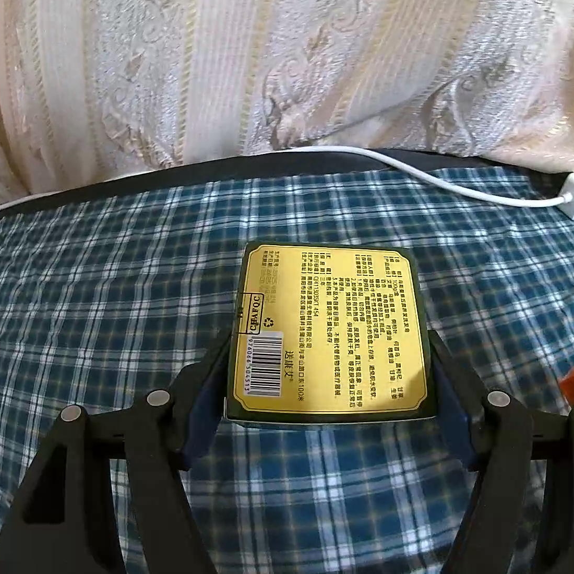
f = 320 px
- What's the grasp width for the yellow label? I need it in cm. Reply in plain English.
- I'd say 6.0 cm.
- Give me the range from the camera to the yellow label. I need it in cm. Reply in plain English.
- Close to 9.8 cm.
